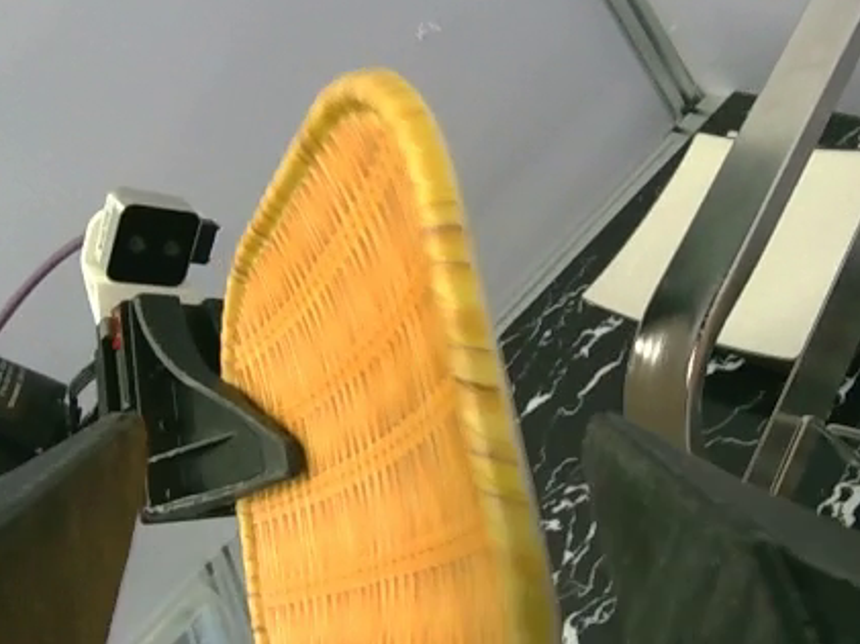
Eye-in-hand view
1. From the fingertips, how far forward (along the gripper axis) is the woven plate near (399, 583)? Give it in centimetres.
1.3 cm ahead.
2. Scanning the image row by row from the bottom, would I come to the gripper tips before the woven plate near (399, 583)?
No.
